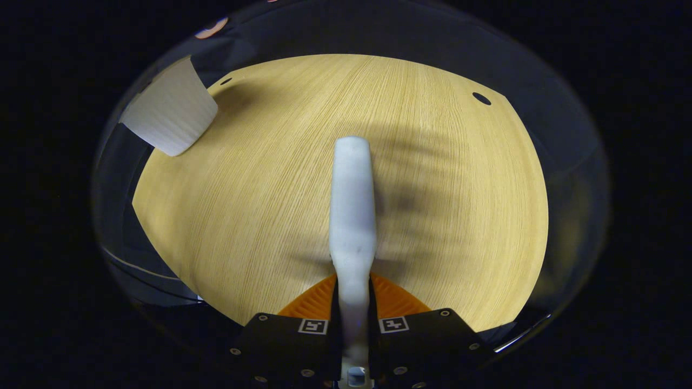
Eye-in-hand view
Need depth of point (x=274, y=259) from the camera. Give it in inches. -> Close to 6.4 in.
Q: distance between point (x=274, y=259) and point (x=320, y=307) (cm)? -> roughly 9.1 cm
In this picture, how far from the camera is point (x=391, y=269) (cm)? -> That's 14.9 cm.
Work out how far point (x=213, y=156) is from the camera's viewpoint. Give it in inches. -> 8.0 in, roughly.
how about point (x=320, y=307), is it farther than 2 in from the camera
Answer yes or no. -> yes
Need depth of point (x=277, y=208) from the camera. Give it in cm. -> Estimated at 17.3 cm.
